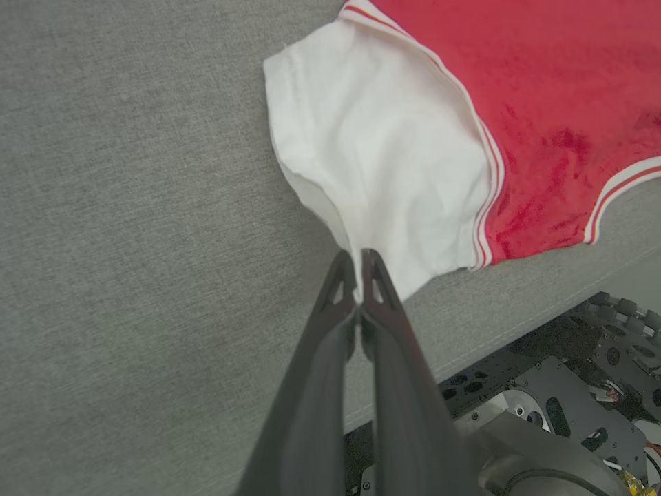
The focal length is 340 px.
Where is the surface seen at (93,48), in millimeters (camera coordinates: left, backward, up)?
(102, -142, 86)

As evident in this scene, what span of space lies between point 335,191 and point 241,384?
0.10 m

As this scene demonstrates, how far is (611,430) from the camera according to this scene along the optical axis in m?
0.42

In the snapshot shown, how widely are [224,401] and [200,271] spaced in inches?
2.42

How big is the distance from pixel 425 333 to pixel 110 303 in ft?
0.49

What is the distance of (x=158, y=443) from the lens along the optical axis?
0.15m

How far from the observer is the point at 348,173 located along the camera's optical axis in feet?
0.47

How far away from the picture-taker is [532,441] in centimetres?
32.8

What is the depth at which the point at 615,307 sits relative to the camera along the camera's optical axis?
0.41 metres

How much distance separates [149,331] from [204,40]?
0.13 m

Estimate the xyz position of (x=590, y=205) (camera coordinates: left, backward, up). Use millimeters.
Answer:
(-159, -196, 26)

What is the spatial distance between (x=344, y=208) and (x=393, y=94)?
0.06 metres

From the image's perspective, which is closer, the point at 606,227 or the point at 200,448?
the point at 200,448

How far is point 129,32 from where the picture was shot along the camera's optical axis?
145mm

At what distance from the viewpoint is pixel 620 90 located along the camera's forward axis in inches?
7.99

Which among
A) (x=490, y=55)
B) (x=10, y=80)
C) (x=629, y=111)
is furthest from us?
(x=629, y=111)

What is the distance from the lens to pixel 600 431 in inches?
16.33

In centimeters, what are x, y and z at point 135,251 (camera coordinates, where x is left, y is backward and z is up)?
(8.3, -14.5, -0.1)

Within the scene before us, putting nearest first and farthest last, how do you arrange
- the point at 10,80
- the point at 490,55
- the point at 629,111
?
1. the point at 10,80
2. the point at 490,55
3. the point at 629,111

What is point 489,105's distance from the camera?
0.18 m

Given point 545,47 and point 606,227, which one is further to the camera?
point 606,227

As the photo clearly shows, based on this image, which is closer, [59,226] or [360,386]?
[59,226]

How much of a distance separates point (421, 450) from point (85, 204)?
15.3cm
